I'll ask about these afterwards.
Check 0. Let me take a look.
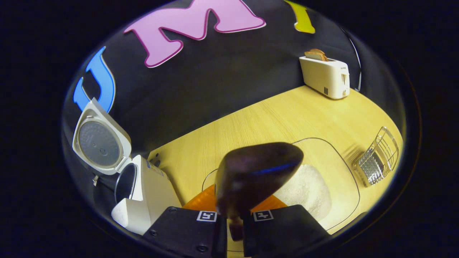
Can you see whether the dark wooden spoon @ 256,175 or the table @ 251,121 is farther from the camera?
the table
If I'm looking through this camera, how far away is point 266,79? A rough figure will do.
0.38 m
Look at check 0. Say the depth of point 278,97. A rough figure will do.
0.46 m
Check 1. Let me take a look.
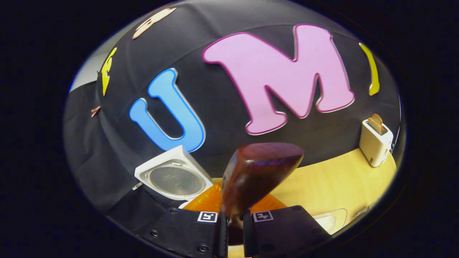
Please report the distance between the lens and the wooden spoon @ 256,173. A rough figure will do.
0.05 m
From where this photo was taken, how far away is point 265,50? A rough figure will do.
0.17 m
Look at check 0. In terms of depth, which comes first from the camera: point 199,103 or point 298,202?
point 298,202
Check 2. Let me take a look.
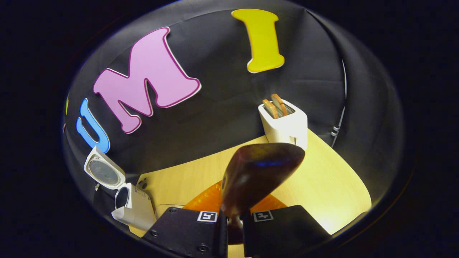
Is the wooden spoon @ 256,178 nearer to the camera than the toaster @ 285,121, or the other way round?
the wooden spoon
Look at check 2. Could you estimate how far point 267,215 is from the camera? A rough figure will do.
0.06 m
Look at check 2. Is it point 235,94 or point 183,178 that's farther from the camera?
point 183,178
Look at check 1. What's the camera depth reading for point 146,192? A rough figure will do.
0.43 m
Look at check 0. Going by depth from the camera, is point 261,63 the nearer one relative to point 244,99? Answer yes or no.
yes
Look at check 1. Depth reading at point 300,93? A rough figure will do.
0.22 m
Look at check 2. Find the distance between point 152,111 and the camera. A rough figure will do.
0.31 m
